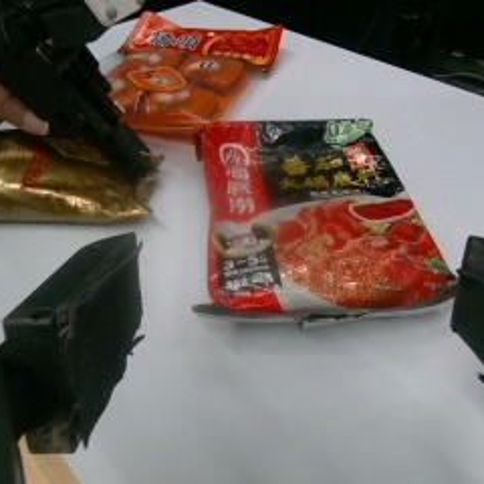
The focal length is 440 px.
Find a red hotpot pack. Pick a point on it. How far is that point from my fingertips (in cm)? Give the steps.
Where the fingertips would meet: at (287, 267), depth ≈ 11.2 cm
Red hotpot pack: at (311, 216), depth ≈ 27.3 cm
Forward = object depth - fingertip depth = 27.3 - 11.2 = 16.1 cm
Right of the fingertips ≈ 2.8 cm
Down from the fingertips ≈ -2.2 cm
Distance = sqrt(forward^2 + right^2 + down^2) = sqrt(16.1^2 + 2.8^2 + (-2.2)^2) = 16.5 cm
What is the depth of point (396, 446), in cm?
20.5
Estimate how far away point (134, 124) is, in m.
0.388
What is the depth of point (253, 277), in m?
0.229
